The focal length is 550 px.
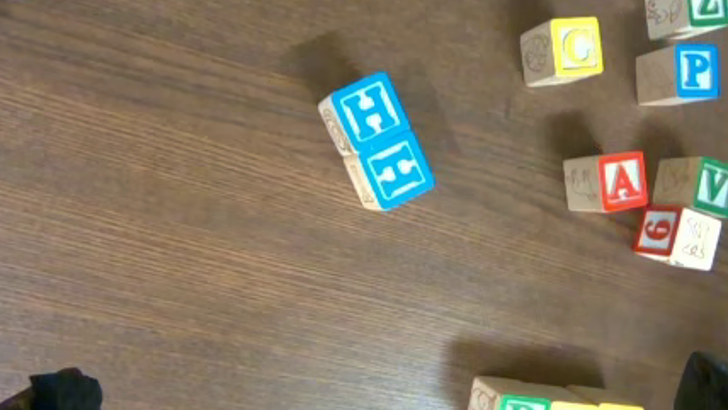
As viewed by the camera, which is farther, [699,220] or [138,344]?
[699,220]

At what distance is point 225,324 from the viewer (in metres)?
0.273

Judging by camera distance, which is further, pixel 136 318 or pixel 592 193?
pixel 592 193

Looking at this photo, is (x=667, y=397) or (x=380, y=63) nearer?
(x=380, y=63)

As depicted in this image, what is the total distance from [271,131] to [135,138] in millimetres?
64

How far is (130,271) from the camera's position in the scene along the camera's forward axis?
260 mm

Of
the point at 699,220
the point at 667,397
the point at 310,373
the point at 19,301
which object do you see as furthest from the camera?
the point at 667,397

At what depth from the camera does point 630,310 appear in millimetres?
338

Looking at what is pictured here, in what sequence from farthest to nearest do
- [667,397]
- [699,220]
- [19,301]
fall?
[667,397] > [699,220] > [19,301]

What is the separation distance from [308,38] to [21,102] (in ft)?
0.446

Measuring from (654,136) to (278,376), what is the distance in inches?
10.50

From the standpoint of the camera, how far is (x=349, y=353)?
290mm

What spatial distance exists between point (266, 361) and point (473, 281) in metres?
0.120

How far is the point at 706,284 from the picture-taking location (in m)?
0.354

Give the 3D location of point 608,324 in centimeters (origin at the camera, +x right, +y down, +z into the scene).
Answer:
(14.8, 7.2, 33.3)

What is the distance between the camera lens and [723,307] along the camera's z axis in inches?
14.10

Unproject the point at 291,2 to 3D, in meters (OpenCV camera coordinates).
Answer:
(-0.037, -0.102, 0.279)

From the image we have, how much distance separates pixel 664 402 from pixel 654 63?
211 millimetres

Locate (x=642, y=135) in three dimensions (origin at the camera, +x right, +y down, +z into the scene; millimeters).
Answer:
(173, -43, 339)

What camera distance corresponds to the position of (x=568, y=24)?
28.9cm

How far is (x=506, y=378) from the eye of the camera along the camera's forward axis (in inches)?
12.33

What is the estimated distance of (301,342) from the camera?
283 millimetres
